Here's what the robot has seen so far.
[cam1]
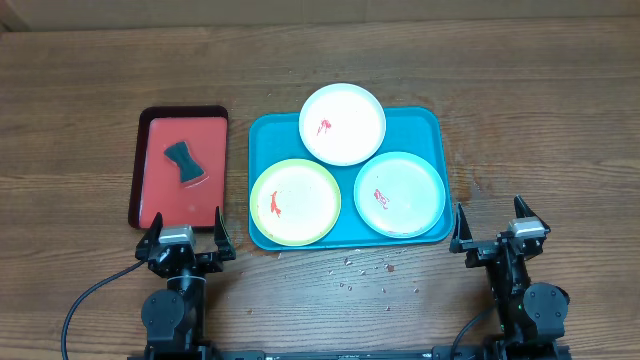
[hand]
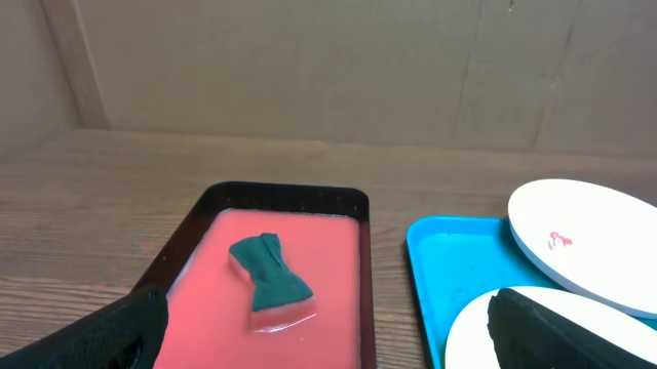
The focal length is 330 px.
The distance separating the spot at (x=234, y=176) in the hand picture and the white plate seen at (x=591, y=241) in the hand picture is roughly 0.454 m.
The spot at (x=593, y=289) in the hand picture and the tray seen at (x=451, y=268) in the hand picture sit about 0.118 m from each other.
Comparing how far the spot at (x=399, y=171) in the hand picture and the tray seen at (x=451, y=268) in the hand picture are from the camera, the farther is the spot at (x=399, y=171) in the hand picture.
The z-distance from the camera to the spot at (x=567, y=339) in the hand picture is 0.065 m.
